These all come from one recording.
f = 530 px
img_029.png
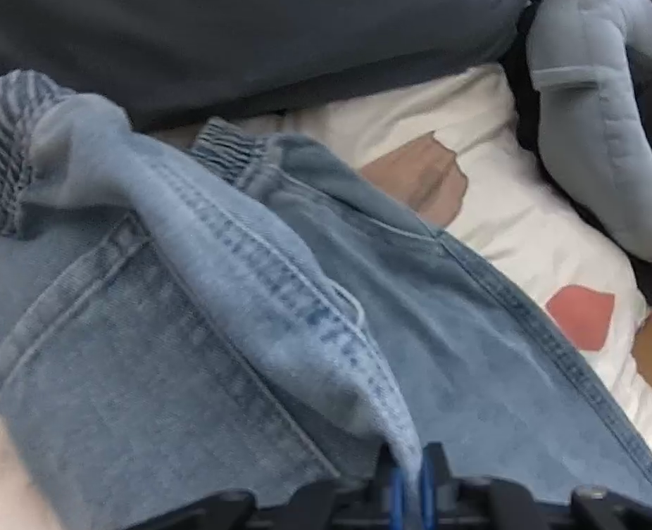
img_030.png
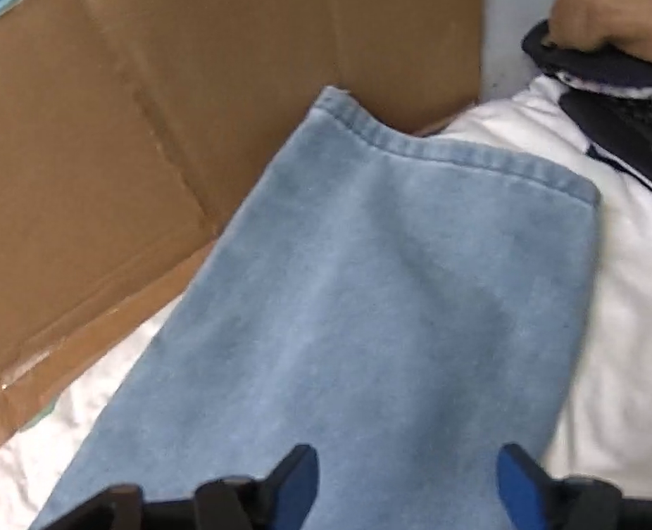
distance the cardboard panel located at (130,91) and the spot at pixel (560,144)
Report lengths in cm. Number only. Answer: 25.6
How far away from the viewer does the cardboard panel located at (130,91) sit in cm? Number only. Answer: 24.6
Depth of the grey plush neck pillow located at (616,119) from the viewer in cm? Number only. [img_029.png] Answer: 32.6
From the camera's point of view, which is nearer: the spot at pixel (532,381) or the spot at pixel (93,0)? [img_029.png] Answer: spot at pixel (93,0)
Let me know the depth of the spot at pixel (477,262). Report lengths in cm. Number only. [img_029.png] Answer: 32.6
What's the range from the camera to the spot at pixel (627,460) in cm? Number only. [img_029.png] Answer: 31.7
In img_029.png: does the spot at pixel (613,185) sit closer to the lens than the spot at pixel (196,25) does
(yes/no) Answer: no
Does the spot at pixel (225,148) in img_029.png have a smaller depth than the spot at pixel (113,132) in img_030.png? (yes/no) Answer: no
